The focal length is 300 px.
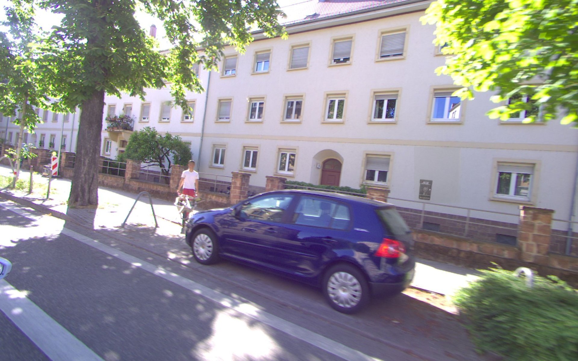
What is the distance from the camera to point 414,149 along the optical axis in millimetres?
13709

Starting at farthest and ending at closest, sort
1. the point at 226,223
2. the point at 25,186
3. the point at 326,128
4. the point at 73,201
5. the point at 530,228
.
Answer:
the point at 326,128
the point at 25,186
the point at 73,201
the point at 530,228
the point at 226,223

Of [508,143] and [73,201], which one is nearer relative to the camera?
[73,201]

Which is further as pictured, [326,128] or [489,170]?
[326,128]

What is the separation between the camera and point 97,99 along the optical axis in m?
8.52

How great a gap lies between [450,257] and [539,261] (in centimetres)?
172

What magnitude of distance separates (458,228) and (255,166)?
13.1 m

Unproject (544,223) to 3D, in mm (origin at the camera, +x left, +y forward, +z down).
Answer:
(-5625, 6588, 753)

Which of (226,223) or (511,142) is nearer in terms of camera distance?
(226,223)

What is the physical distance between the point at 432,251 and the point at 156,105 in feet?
76.7

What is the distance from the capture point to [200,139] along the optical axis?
20988 mm

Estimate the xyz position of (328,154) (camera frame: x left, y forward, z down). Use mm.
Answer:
(-2113, 16244, -1815)

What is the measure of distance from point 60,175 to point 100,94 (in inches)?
540

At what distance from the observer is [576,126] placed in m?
3.85

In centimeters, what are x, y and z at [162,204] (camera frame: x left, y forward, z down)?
(514, 1194, 61)

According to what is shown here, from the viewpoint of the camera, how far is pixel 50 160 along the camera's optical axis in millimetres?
20879

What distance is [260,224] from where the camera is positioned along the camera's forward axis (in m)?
4.59

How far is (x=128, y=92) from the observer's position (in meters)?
13.3

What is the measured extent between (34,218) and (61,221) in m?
0.56

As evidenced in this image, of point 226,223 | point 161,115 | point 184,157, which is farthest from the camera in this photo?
point 161,115

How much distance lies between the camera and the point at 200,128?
69.7ft

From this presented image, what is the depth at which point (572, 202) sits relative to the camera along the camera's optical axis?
10816 mm

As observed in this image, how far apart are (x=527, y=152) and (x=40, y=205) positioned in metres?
16.5
